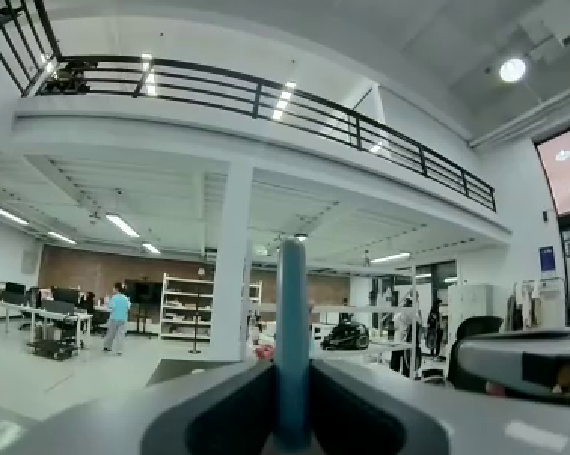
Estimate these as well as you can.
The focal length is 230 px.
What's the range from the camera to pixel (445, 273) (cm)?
492.6
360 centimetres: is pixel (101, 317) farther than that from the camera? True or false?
True.
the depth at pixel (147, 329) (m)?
5.198
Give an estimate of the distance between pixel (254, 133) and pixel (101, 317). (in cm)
614.5
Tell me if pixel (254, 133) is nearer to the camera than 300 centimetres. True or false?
True.
